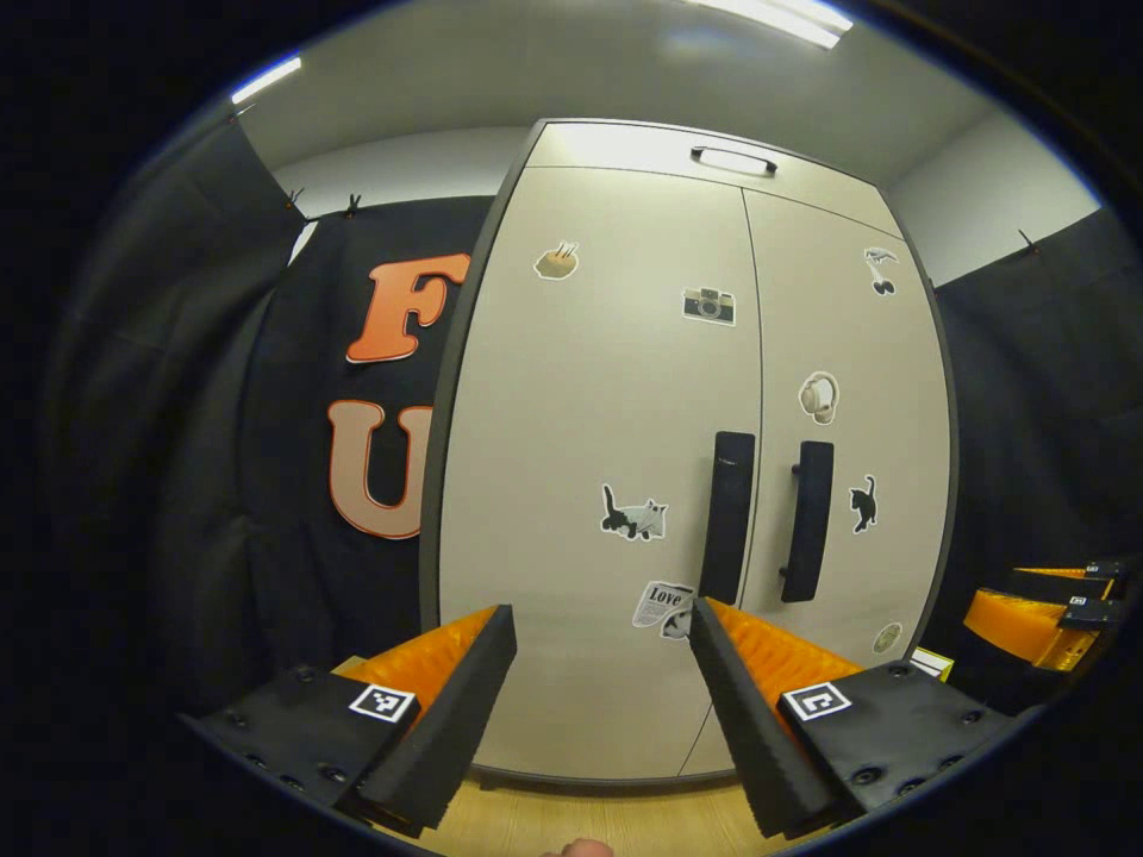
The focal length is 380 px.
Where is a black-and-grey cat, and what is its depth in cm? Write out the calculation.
Pixel: (635, 517)
Opposite edges: (605, 508), (665, 528)
Size in pixels = sqrt((665 - 605)^2 + (528 - 508)^2) = 63 px
Real size: about 5.0 cm
Distance = focal length * real size / size in pixels = 380 * 5.0 / 63 = 30.2 cm
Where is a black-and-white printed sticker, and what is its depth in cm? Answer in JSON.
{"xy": [662, 604], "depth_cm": 27.9}
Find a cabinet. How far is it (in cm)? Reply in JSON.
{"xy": [581, 476], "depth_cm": 29.2}
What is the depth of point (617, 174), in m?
0.344
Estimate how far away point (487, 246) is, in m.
0.319
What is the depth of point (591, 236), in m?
0.326
